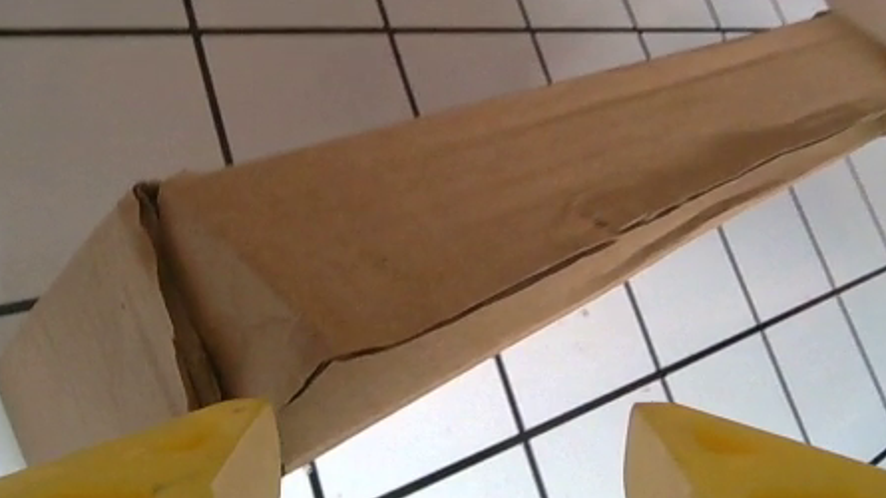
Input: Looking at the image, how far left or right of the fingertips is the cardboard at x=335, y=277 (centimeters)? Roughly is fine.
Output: Left 2 centimetres
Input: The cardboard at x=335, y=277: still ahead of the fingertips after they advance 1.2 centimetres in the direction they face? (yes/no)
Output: Yes
